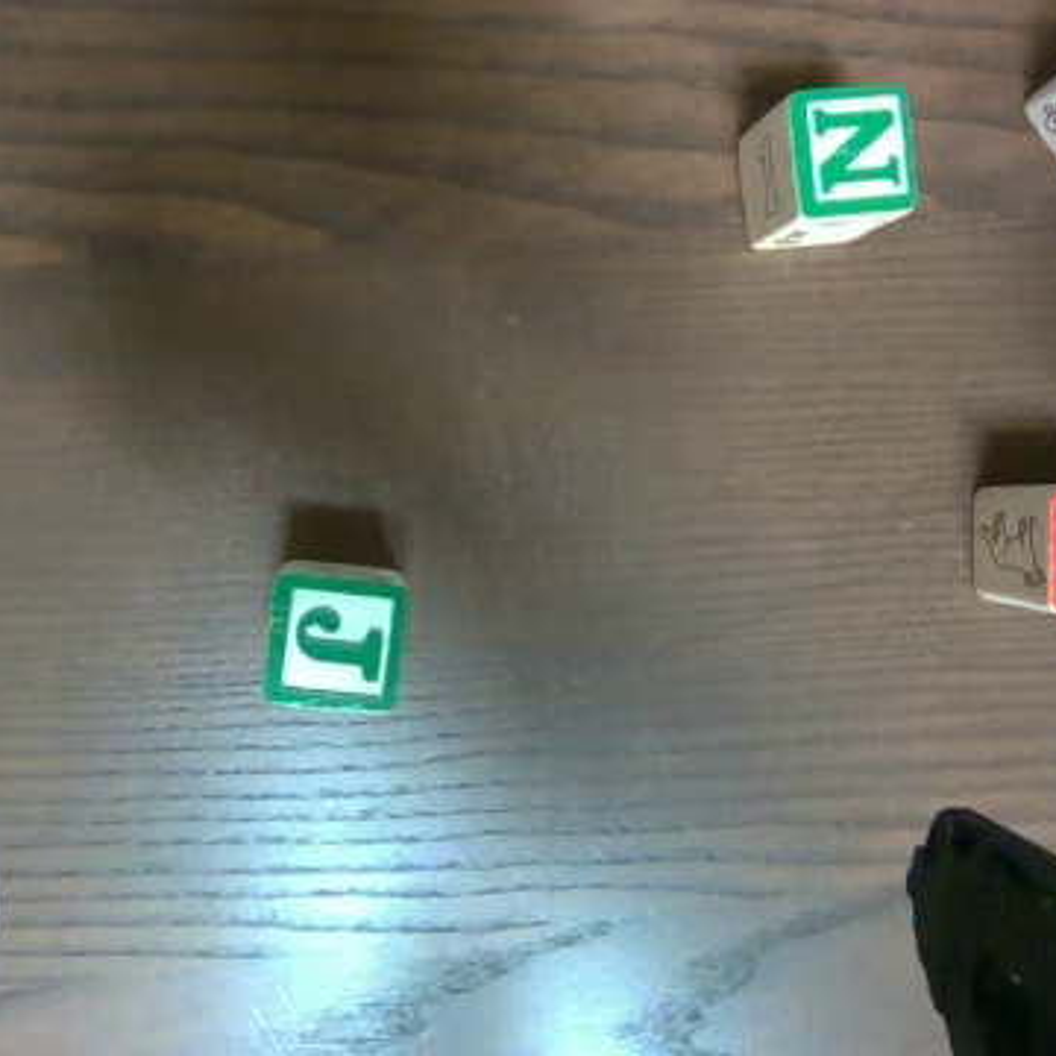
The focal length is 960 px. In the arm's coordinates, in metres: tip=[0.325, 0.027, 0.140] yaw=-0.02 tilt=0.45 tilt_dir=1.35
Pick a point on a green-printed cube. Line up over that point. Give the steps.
Green-printed cube: at (335, 632)
Going straight down, the gripper lands at: (388, 670)
Gap right in the image ≈ -0.012 m
Gap up in the image ≈ 0.009 m
Image right, in the arm's axes = (cos(yaw), sin(yaw)) = (cos(-0.02), sin(-0.02)) = (1.000, -0.020)
Image up, in the arm's axes = (-sin(yaw), cos(yaw)) = (0.020, 1.000)
Move = gap right × image right + gap up × image up = -0.012 × (1.000, -0.020) + 0.009 × (0.020, 1.000) = (-0.012, 0.009) m
Target = tip + move = (0.325, 0.027) + (-0.012, 0.009) = (0.313, 0.036) m
Length of the move = √((-0.012)² + 0.009²) = 0.015 m
Lined up before the move (within 0.02 m)? 0.015 < 0.02, so yes
